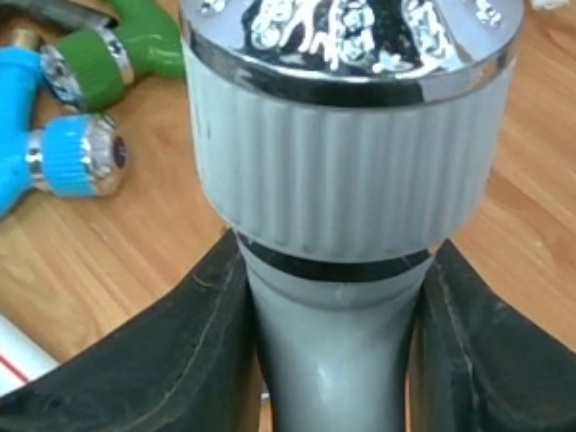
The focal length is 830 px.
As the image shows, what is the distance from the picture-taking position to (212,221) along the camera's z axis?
39.1cm

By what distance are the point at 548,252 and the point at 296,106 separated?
1.040 ft

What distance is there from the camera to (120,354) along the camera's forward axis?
9.0 centimetres

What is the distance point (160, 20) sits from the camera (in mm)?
416

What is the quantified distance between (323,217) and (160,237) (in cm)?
30.7

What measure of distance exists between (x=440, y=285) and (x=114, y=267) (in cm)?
29.3

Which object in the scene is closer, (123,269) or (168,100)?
(123,269)

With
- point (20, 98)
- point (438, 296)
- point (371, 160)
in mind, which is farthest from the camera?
point (20, 98)

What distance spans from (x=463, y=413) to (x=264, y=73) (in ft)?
0.12

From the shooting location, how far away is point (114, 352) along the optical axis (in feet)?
0.30

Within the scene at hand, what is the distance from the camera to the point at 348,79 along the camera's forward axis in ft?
0.25

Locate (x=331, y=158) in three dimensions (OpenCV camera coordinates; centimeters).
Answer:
(0.5, -0.6, 8.3)

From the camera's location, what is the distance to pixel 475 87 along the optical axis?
0.08 m

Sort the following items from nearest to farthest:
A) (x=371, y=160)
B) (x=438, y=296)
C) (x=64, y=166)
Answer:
(x=371, y=160)
(x=438, y=296)
(x=64, y=166)

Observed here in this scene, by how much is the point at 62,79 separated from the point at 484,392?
0.35m

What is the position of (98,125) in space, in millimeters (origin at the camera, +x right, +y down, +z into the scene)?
(-85, -41, 375)

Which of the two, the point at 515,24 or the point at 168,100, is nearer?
the point at 515,24

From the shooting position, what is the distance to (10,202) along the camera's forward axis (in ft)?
1.27

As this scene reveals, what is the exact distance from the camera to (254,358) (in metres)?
0.12

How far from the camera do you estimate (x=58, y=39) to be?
440 millimetres

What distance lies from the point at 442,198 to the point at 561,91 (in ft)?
1.13

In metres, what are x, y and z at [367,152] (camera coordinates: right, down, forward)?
(0.008, -0.006, 0.082)

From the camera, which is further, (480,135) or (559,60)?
(559,60)
